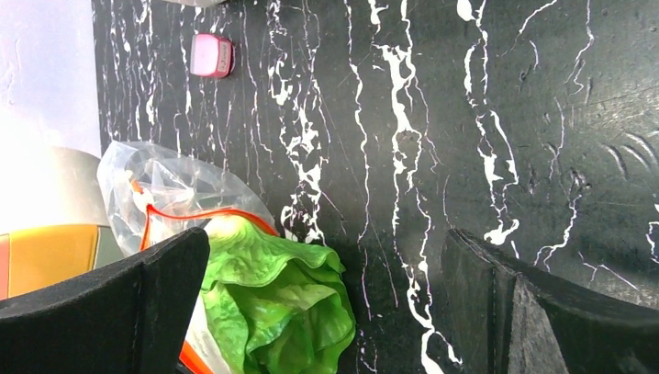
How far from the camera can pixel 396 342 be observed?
28.2 cm

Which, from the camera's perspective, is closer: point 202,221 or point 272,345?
point 272,345

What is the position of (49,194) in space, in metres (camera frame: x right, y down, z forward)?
(-0.333, 0.009, 0.482)

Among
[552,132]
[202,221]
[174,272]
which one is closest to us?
[174,272]

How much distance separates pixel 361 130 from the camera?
29.6 cm

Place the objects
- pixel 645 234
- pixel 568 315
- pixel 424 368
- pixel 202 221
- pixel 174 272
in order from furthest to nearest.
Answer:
pixel 202 221, pixel 424 368, pixel 645 234, pixel 174 272, pixel 568 315

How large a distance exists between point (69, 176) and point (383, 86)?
1.471ft

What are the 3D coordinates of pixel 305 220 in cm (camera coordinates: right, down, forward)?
(-2.1, 2.9, 34.9)

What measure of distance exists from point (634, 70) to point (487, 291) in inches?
5.75

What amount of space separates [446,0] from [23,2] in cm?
81.8

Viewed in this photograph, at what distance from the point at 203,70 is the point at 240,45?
5.1cm

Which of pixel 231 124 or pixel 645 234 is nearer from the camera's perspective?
pixel 645 234

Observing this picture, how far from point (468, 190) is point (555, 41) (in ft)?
0.301

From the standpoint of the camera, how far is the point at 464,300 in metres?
0.120

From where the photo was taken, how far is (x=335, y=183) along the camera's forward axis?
32.0 cm

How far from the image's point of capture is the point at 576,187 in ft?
0.638

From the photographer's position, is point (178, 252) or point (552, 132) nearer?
point (178, 252)

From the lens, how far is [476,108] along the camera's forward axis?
9.08 inches

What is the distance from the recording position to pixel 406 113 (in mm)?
267

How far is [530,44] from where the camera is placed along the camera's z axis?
207 millimetres

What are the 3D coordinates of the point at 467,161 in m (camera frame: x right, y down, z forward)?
(0.083, -0.016, 0.237)

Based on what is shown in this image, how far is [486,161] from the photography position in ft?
0.748

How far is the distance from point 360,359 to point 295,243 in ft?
0.352
